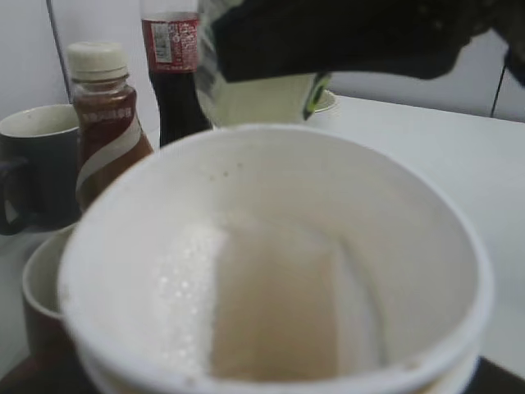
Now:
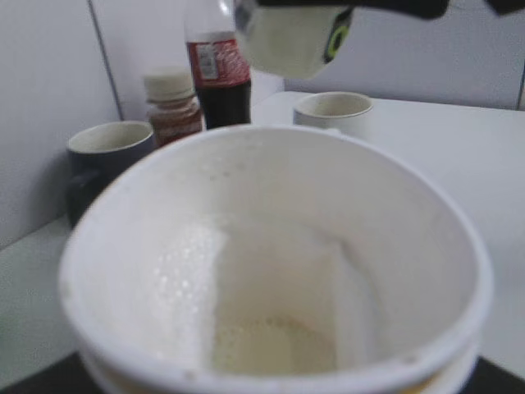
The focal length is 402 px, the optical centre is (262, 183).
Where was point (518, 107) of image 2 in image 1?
[491, 114]
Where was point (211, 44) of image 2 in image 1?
[166, 24]
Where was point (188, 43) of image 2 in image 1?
[143, 21]
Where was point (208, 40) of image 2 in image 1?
[165, 19]
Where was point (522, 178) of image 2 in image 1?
[488, 188]
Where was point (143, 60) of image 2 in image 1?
[98, 38]
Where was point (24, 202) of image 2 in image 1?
out of view
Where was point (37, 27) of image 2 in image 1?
out of view
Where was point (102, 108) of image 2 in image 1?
[45, 88]
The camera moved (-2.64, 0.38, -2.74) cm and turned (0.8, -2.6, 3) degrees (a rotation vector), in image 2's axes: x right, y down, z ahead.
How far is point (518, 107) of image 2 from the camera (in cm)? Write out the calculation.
In image 1: (491, 114)
Lens distortion: small
Without the rotation = (491, 114) rotated by (-0.8, 2.6, -3) degrees = (511, 105)
Shift in x = 511 - 518 = -7 px, too small to triangulate
Depth by eye ≈ 63.8 cm
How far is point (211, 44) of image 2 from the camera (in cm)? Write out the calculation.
In image 1: (166, 24)
Lens distortion: small
Without the rotation = (166, 24) rotated by (-0.8, 2.6, -3) degrees = (178, 37)
Shift in x = 178 - 211 = -33 px
Pixels from centre = 178 - 262 = -84 px
Depth = (focal length * move right - pixels from centre * move ahead) / shift = (402 * (-2.64) - (-84) * (-2.74)) / (-33) = (-1061.28 - 230.16) / (-33) = -1291.44 / (-33) = 39.1 cm
